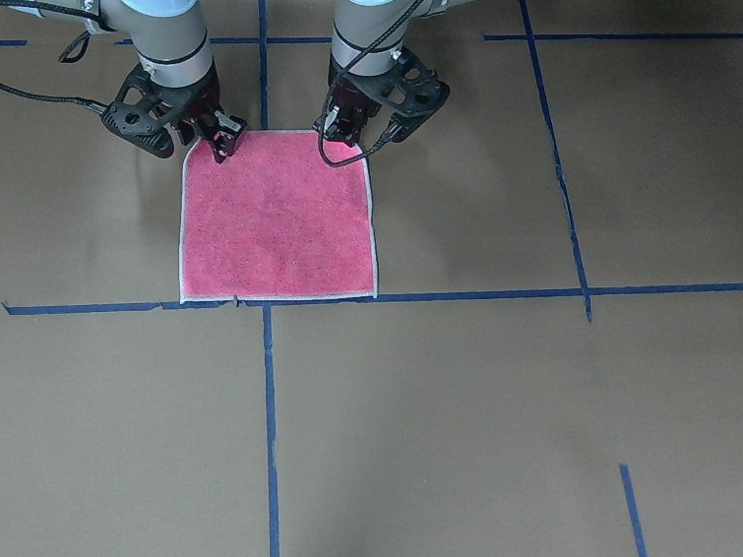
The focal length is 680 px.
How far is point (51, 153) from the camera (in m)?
0.906
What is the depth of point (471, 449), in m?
0.775
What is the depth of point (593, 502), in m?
0.750
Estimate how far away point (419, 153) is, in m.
0.929
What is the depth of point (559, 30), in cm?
102.3
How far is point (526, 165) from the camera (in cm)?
92.6
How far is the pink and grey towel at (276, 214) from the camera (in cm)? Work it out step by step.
Endpoints: (180, 219), (373, 210)
Physical size ≈ 24.8 cm
Size in pixels = √((373 - 180)² + (219 - 210)²) = 193 px
Distance from the camera = focal length · physical size / size in pixels = 680 · 24.8 / 193 = 87.4 cm
